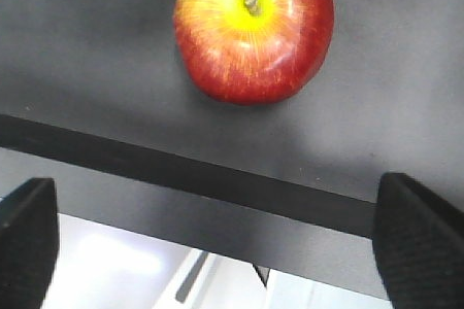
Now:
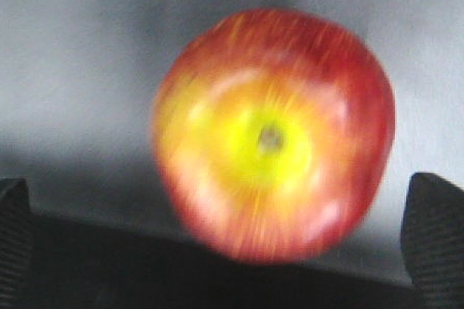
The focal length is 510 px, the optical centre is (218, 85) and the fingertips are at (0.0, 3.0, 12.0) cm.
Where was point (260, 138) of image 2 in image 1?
[244, 1]
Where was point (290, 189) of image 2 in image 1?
[261, 30]
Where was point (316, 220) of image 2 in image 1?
[277, 53]
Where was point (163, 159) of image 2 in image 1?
[181, 21]
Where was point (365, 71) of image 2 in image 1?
out of view
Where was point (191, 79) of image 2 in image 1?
out of view
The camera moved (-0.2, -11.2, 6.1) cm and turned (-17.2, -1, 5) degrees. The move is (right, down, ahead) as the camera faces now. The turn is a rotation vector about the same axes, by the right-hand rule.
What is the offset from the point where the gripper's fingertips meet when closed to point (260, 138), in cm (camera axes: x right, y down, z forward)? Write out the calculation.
Match in image 1: (244, 1)
Lens distortion: small
Corrected for the turn = (244, 1) rotated by (17.2, 1, -5) degrees = (241, -173)
Shift in y = -173 - 138 = -311 px
Pixels from centre = -173 - 85 = -258 px
Depth = (focal length · move down - pixels from centre · move ahead) / shift = (510 · (-11.2) - (-258) · 6.1) / (-311) = (-5712 - (-1573.8)) / (-311) = -4138.2 / (-311) = 13.3 cm
Right of the camera = (x - centre x) · depth / focal length = (260 - 218) · 13.3 / 510 = 1.1 cm
Down from the camera = (y - centre y) · depth / focal length = (138 - 85) · 13.3 / 510 = 1.4 cm
From the fingertips = (right, down, depth) - fingertips = (1.1, 1.4, 13.3) - (0.0, 3.0, 12.0) = (1.1, -1.6, 1.3) cm
Between the fingers? no
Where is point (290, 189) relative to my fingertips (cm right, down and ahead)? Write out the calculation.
Match in image 1: (261, 30)
Lens distortion: small
Corrected for the turn = (261, 30) rotated by (17.2, 1, -5) degrees = (262, -140)
Shift in y = -140 - 189 = -329 px
Pixels from centre = -140 - 85 = -225 px
Depth = (focal length · move down - pixels from centre · move ahead) / shift = (510 · (-11.2) - (-225) · 6.1) / (-329) = (-5712 - (-1372.5)) / (-329) = -4339.5 / (-329) = 13.2 cm
Right of the camera = (x - centre x) · depth / focal length = (290 - 218) · 13.2 / 510 = 1.9 cm
Down from the camera = (y - centre y) · depth / focal length = (189 - 85) · 13.2 / 510 = 2.7 cm
From the fingertips = (right, down, depth) - fingertips = (1.9, 2.7, 13.2) - (0.0, 3.0, 12.0) = (1.9, -0.3, 1.2) cm
Between the fingers? maybe
